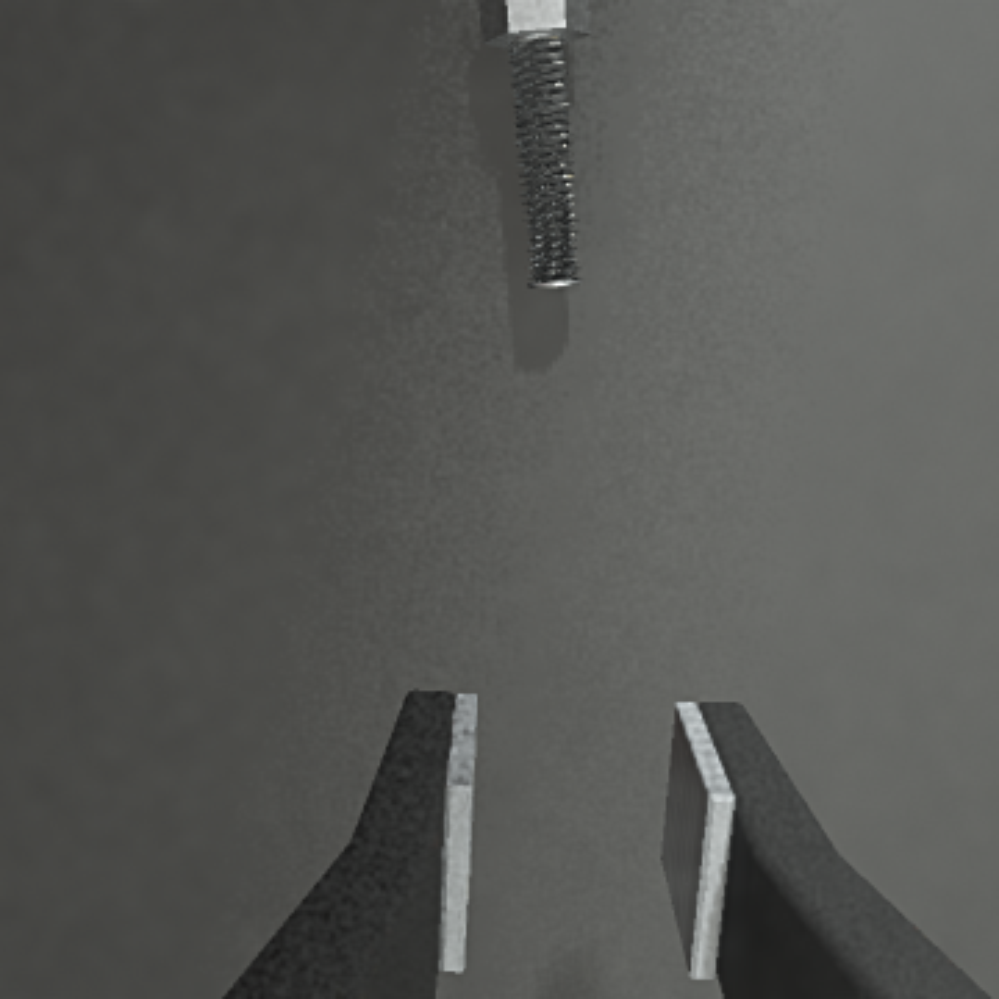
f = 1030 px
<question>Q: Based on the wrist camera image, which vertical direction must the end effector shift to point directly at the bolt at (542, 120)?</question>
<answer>up</answer>
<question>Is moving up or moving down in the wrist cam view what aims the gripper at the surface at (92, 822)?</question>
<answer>down</answer>
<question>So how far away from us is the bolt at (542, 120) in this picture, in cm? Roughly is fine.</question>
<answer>14 centimeters</answer>
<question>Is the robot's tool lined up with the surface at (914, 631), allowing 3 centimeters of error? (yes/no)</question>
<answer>no</answer>
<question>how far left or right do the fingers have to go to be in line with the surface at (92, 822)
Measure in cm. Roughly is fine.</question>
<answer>left by 8 centimeters</answer>
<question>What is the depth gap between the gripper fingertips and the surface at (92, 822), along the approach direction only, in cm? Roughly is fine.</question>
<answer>5 centimeters</answer>
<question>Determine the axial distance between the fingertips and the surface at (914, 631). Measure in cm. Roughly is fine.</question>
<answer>5 centimeters</answer>
